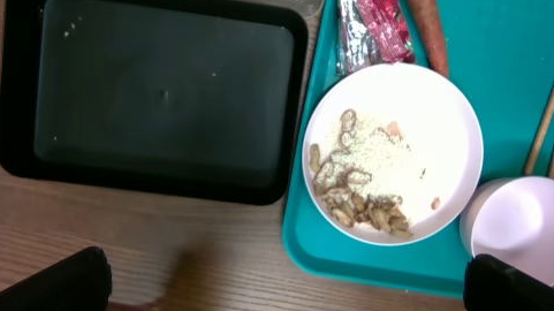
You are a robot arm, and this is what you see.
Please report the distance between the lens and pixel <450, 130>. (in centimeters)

about 38.3 cm

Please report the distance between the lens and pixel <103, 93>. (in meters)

about 0.378 m

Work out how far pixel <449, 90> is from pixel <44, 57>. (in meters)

about 0.405 m

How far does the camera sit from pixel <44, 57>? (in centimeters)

about 37.1 cm

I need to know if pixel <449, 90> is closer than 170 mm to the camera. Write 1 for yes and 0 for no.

0

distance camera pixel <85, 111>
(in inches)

about 15.0 in

